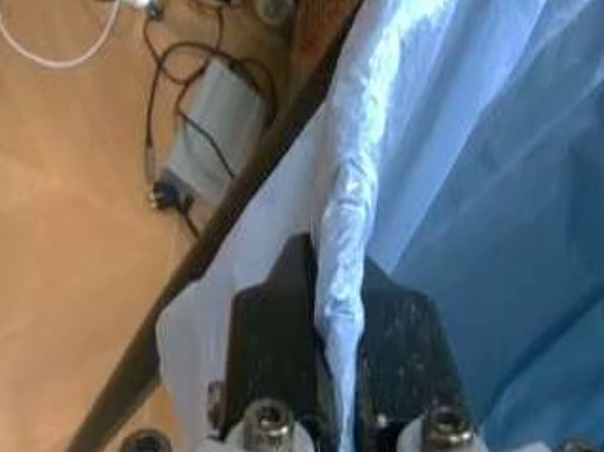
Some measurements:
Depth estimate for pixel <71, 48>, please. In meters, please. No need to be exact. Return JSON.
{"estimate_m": 1.09}
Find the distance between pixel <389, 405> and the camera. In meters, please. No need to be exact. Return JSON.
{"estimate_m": 0.10}
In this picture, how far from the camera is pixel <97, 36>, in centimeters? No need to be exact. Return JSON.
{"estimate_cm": 113}
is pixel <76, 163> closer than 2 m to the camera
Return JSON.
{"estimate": true}
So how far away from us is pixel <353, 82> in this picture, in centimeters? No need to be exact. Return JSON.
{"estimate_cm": 13}
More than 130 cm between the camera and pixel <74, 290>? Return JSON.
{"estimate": false}
